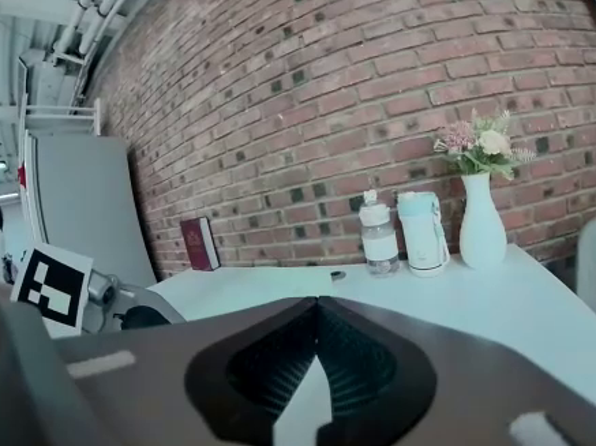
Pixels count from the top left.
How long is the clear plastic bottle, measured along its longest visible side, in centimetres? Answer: 19.7
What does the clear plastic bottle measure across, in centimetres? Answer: 7.7
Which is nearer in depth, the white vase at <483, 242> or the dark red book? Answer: white vase
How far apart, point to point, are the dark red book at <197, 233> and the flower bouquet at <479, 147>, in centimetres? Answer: 91.8
